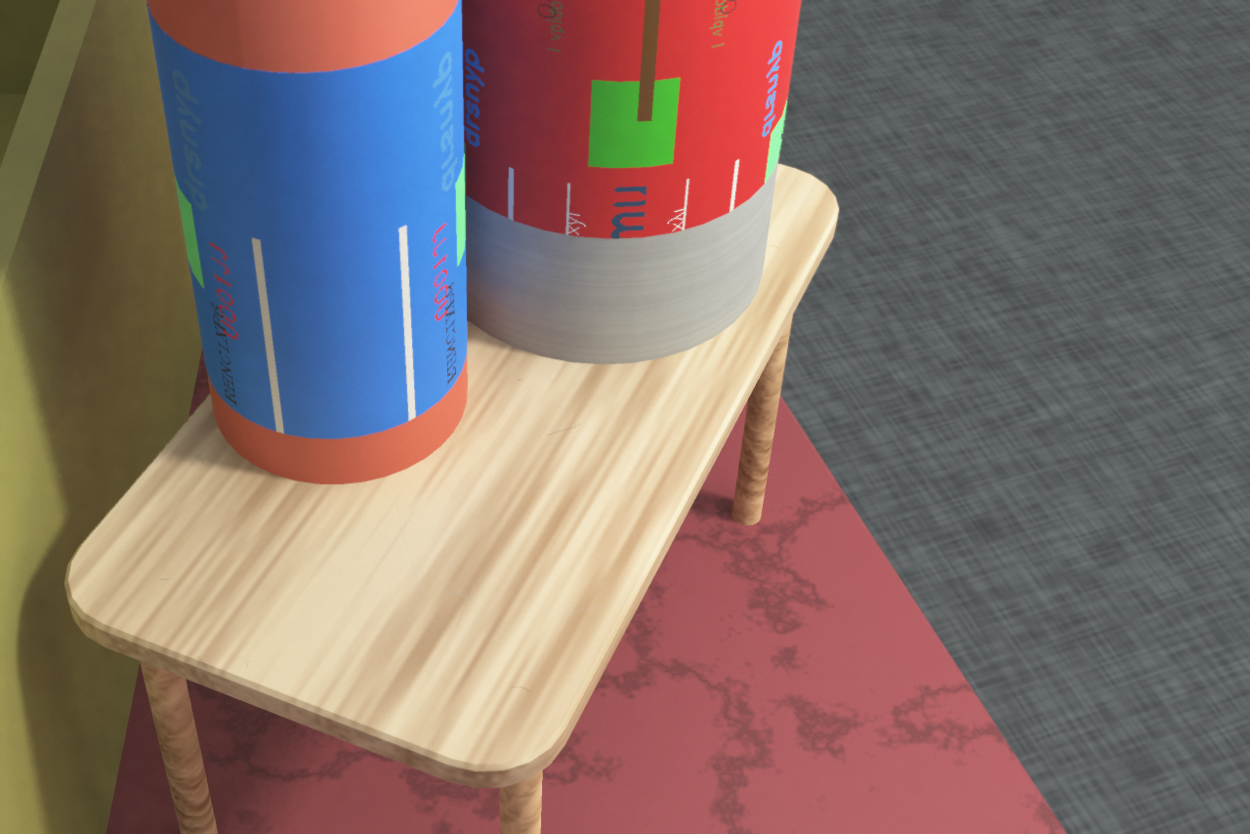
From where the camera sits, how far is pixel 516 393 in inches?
16.71

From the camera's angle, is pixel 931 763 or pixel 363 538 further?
pixel 931 763

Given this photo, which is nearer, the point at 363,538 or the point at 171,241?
the point at 363,538

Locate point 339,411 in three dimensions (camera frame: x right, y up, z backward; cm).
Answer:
(-6.3, 0.1, -38.4)

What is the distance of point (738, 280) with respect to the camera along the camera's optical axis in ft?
1.431

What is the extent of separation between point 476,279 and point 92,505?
0.118m

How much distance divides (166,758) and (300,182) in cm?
17.0

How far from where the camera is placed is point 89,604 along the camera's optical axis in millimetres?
372

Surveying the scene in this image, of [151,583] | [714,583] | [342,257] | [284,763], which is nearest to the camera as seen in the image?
[342,257]

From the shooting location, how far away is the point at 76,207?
43.3cm

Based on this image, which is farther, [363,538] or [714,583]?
[714,583]

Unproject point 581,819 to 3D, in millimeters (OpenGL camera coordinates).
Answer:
(-12, -111, -482)

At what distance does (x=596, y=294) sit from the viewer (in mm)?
417

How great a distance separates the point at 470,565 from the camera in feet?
1.263

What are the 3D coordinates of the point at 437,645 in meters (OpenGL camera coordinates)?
(-0.040, -0.048, -0.369)

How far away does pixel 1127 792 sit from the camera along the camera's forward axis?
1294 millimetres

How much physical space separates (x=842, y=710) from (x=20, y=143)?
274mm

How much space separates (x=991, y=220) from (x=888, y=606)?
1.292 metres

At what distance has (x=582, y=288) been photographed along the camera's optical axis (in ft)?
1.364

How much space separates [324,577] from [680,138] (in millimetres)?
124

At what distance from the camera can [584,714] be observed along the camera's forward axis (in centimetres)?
50.7

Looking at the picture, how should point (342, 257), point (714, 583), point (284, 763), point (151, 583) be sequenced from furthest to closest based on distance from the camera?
point (714, 583) → point (284, 763) → point (151, 583) → point (342, 257)

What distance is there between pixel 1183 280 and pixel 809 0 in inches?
23.19
